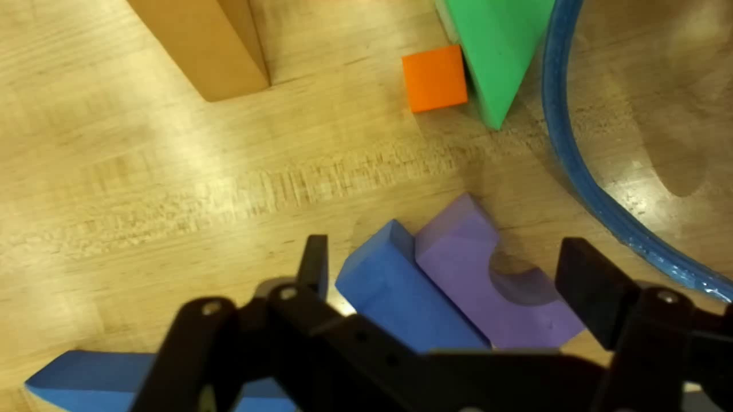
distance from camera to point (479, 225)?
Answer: about 18.5 centimetres
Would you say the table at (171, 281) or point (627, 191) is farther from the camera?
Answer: the table at (171, 281)
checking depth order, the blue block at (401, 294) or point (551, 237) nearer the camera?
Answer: the blue block at (401, 294)
